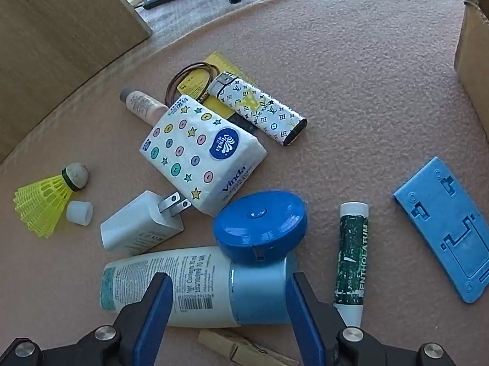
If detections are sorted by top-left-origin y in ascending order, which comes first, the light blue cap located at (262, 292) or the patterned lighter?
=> the patterned lighter
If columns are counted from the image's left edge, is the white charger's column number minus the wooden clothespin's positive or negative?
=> negative
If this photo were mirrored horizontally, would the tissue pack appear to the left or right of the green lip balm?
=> right
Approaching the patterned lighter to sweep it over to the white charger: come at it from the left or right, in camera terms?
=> right
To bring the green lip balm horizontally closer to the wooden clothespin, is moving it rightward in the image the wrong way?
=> yes
